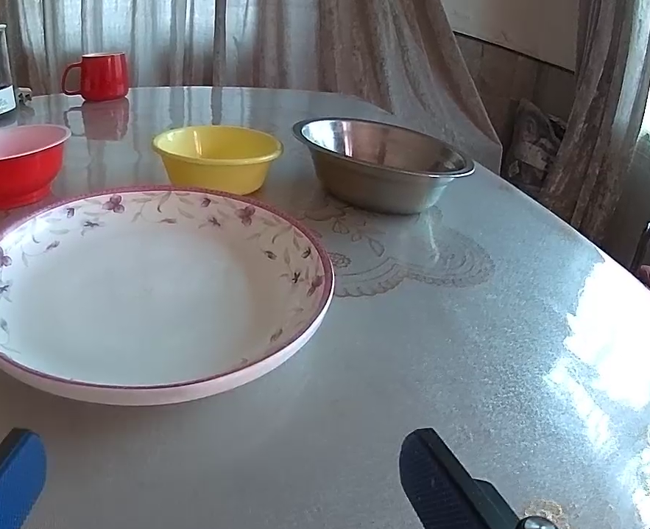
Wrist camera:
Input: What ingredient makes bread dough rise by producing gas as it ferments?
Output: Yeast
Input: I'd like the distance from the camera to the purple-rimmed plate seen at (x=148, y=292). Round it.
Output: about 10 inches
Input: If I'm looking through this camera, how far away is the point at (x=488, y=299)? Round it.
Output: about 12 inches
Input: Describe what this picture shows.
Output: A gripper reaches over a shiny table holding a floral dish, several bowls and a mug, with curtains in the background.
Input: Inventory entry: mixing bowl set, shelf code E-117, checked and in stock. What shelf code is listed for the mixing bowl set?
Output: E-117
Input: What's the distance from my viewpoint to the table seen at (x=492, y=344)? Round it.
Output: about 11 inches
Input: distance between the purple-rimmed plate seen at (x=148, y=292) and the table seen at (x=492, y=344)? Round it.
Output: about 8 inches
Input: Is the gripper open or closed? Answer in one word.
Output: Open
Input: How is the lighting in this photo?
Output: Daylight lights the scene, with a bright glare on the right side of the table.
